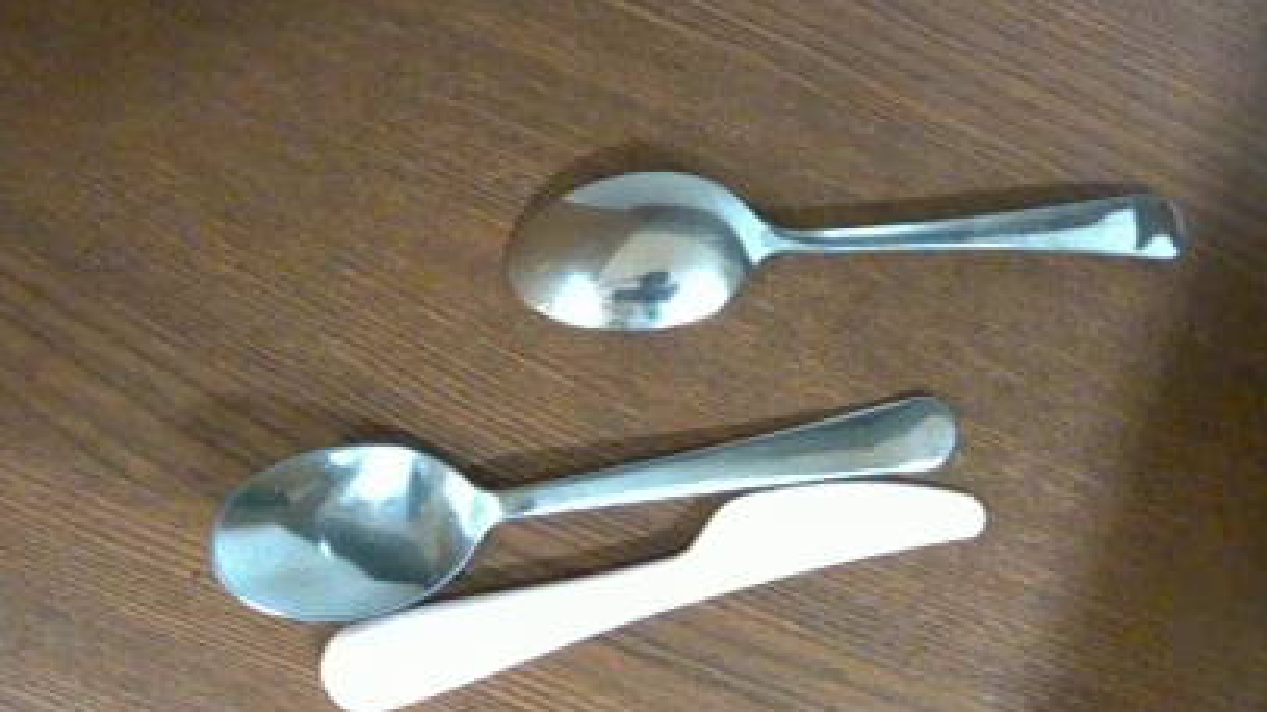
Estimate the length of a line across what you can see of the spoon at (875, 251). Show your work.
True size ≈ 19.0 cm
Opposite edges: (510, 251), (1178, 251)
Size in the image = 1178 − 510 = 668 px
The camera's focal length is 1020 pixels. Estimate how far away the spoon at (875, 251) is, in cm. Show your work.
Distance from the camera = focal length × true size ÷ size in the image = 1020 × 19.0 ÷ 668 = 29.0 cm
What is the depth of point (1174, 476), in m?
0.280
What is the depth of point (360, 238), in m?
0.268
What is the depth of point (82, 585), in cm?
25.1
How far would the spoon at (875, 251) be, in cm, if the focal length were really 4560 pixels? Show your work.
Distance from the camera = focal length × true size ÷ size in the image = 4560 × 19.0 ÷ 668 = 129.7 cm
